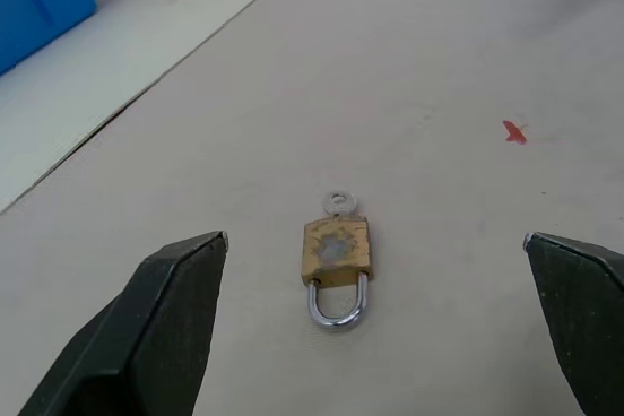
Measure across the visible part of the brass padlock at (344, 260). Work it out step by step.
True size ≈ 2.3 cm
Endpoints: (302, 260), (371, 260)
Size in the image = 371 − 302 = 69 px
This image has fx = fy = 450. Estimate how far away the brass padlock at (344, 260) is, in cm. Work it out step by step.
Distance from the camera = focal length × true size ÷ size in the image = 450 × 2.3 ÷ 69 = 15.0 cm
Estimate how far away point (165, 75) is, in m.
0.263
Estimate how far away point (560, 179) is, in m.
0.152
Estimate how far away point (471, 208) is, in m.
0.151
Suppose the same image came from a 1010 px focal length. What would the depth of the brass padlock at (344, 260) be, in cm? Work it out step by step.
Distance from the camera = focal length × true size ÷ size in the image = 1010 × 2.3 ÷ 69 = 33.7 cm
